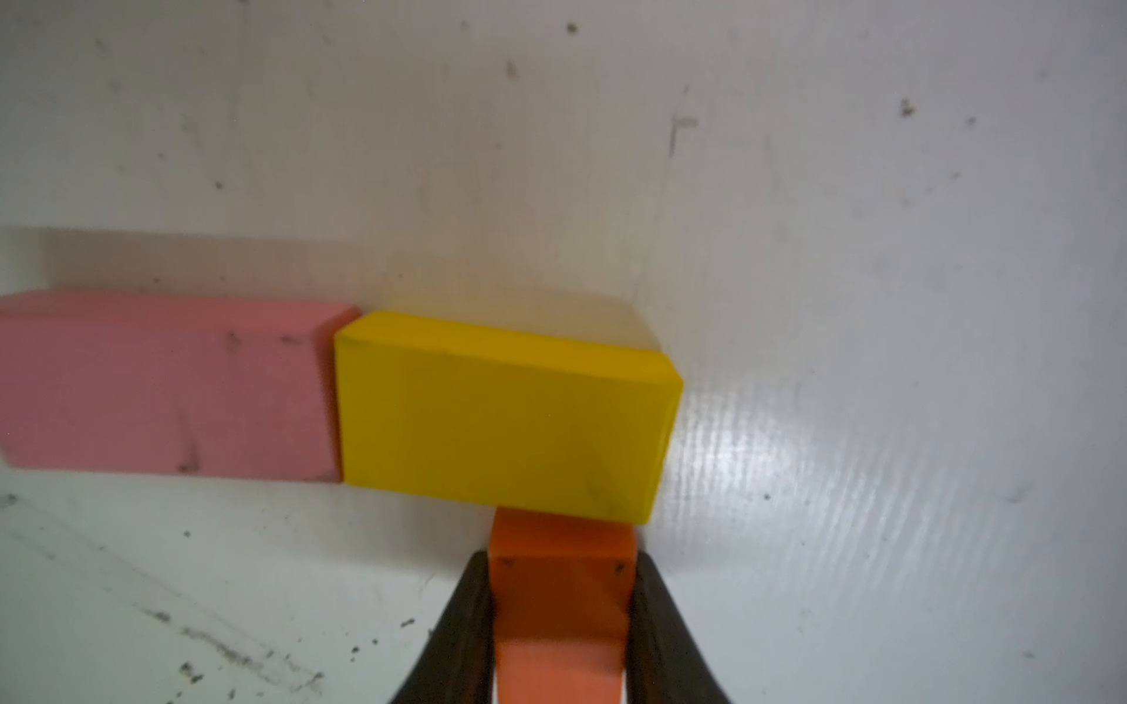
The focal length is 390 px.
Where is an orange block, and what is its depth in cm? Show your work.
Location: (559, 609)
Edge pixels: (493, 606), (629, 606)
Apparent span = 629 − 493 = 136 px
Actual span ≈ 2.7 cm
Depth = focal length × actual span / apparent span = 390 × 2.7 / 136 = 7.7 cm
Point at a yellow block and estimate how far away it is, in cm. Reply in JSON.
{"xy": [500, 413], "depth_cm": 6.7}
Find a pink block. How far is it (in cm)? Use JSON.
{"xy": [165, 385], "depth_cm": 6.5}
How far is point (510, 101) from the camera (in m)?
0.064
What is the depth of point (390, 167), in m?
0.067
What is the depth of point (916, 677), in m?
0.108
